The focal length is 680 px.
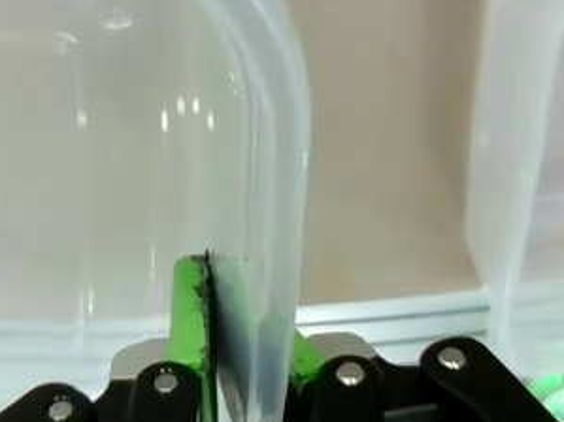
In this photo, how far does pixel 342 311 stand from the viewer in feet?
1.396

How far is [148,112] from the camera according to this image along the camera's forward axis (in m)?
0.306

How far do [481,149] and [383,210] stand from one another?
0.066 metres

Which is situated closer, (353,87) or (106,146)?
(106,146)

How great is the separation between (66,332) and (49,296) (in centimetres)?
2.6

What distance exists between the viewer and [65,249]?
337mm

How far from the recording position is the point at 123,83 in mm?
297

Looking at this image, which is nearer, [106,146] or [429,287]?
[106,146]

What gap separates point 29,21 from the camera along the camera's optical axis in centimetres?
27.8

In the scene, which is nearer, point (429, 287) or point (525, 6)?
point (525, 6)

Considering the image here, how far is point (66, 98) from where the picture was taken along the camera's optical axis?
29.7 centimetres

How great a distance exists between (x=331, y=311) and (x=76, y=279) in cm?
16.0

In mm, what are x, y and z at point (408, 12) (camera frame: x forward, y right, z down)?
(337, 66, -100)

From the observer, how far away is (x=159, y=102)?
305 mm

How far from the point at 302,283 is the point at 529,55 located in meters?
0.186

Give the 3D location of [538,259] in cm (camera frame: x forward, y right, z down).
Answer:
(43.0, 16.8, 3.3)

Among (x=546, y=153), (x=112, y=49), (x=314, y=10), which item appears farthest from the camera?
(x=546, y=153)

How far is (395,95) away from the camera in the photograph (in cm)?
35.9

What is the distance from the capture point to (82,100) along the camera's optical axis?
299mm

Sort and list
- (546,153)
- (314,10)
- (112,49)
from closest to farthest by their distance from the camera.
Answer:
(112,49) → (314,10) → (546,153)

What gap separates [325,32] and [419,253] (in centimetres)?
15.1

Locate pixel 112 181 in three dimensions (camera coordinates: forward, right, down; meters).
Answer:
(0.321, -0.081, -0.013)

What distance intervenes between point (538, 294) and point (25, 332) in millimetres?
327
